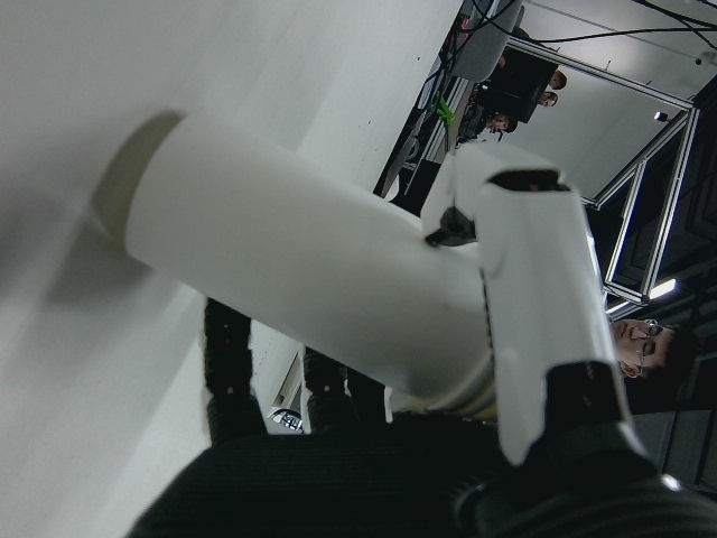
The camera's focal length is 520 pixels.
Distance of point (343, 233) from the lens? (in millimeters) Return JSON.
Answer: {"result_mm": 153}
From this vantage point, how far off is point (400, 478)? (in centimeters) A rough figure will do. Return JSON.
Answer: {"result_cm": 9}
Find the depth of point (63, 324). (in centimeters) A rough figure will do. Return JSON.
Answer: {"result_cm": 16}
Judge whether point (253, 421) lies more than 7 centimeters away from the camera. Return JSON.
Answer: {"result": true}
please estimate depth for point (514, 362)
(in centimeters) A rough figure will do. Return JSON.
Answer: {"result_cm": 9}
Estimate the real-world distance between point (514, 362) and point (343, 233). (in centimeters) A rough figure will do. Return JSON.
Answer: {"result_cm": 8}
